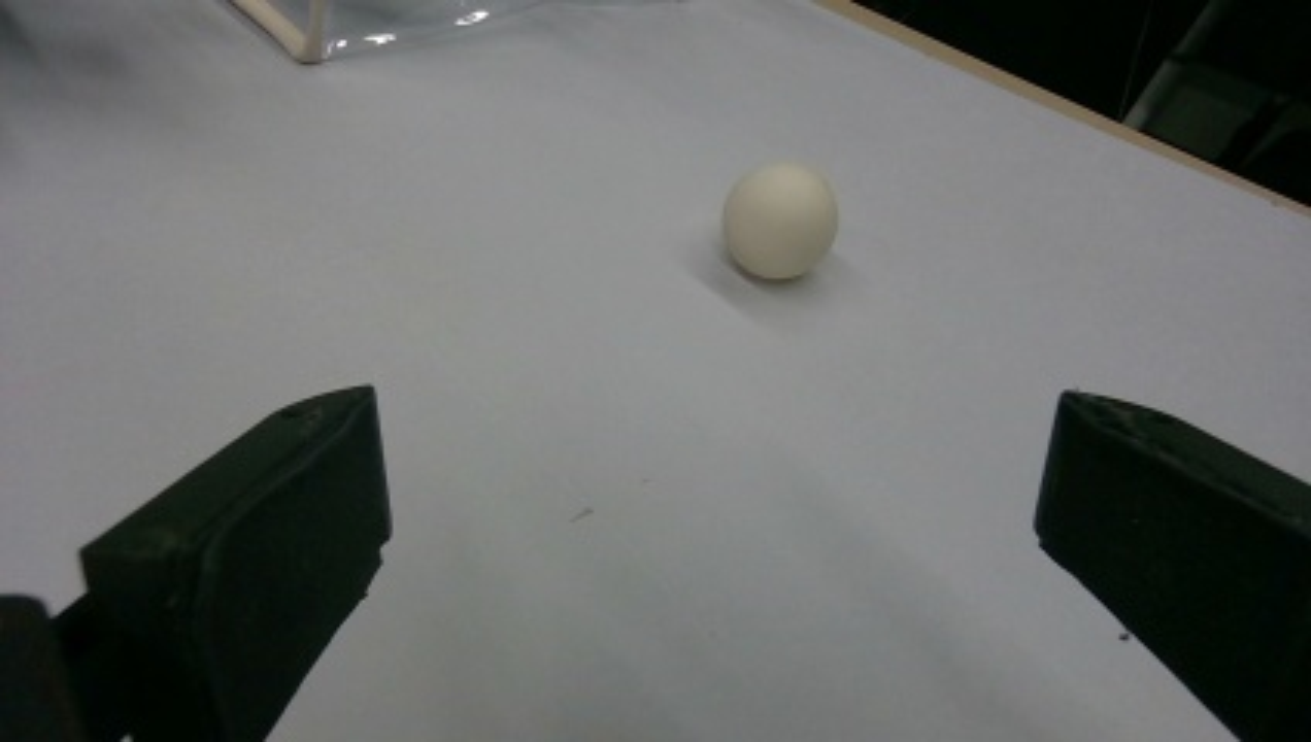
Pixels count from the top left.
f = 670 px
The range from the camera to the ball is 0.22 meters.
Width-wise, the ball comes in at 0.04 meters.
